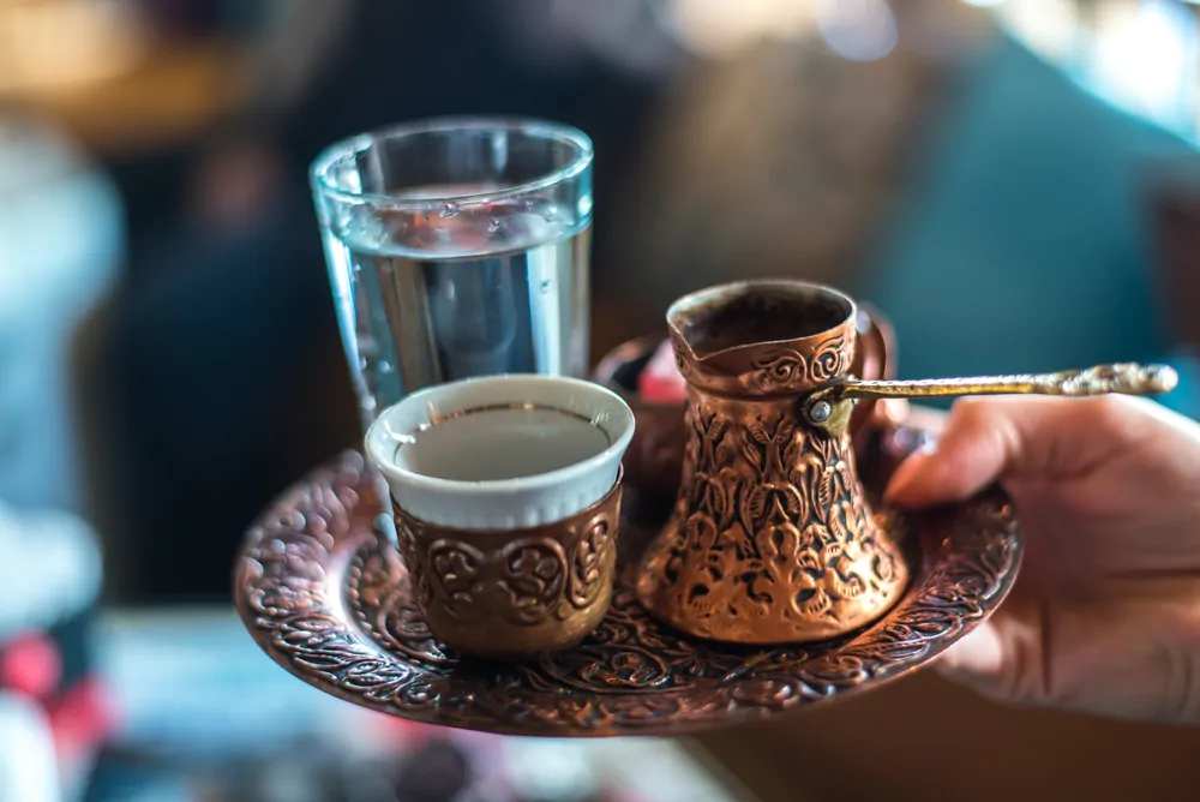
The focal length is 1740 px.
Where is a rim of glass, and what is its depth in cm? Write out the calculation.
Location: (451, 126)
Opposite edges: (310, 169), (591, 145)
Span in pixels = √((591 - 310)² + (169 - 145)²) = 282 px
Real span ≈ 7.7 cm
Depth = focal length × real span / span in pixels = 1740 × 7.7 / 282 = 47.5 cm
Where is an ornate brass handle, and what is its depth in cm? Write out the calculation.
Location: (1005, 384)
Opposite edges: (810, 399), (1177, 377)
Span in pixels = √((1177 - 810)² + (399 - 377)²) = 368 px
Real span ≈ 7.9 cm
Depth = focal length × real span / span in pixels = 1740 × 7.9 / 368 = 37.4 cm
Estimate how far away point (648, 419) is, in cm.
46.6
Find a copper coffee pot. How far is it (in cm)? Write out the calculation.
Location: (793, 465)
Opposite edges: (671, 623), (855, 306)
Span in pixels = √((855 - 671)² + (623 - 306)²) = 367 px
Real span ≈ 8.5 cm
Depth = focal length × real span / span in pixels = 1740 × 8.5 / 367 = 40.3 cm
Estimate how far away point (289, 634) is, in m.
0.415
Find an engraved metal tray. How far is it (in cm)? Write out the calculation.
Location: (625, 660)
Opposite edges: (241, 612), (967, 630)
Span in pixels = √((967 - 241)² + (630 - 612)²) = 726 px
Real span ≈ 16.9 cm
Depth = focal length × real span / span in pixels = 1740 × 16.9 / 726 = 40.5 cm
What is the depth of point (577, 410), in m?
0.408
